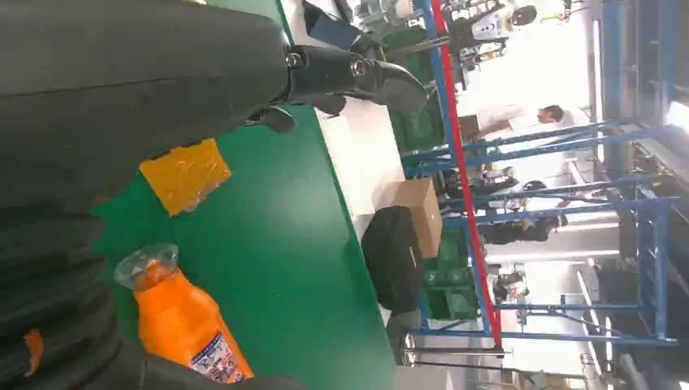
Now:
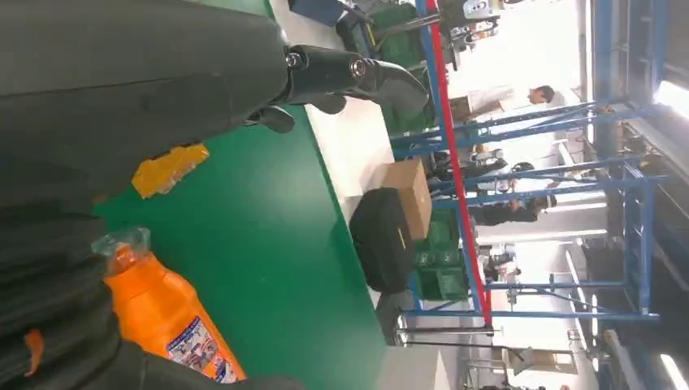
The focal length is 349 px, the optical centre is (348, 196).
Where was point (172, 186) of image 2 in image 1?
[197, 204]
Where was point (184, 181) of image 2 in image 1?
[208, 199]
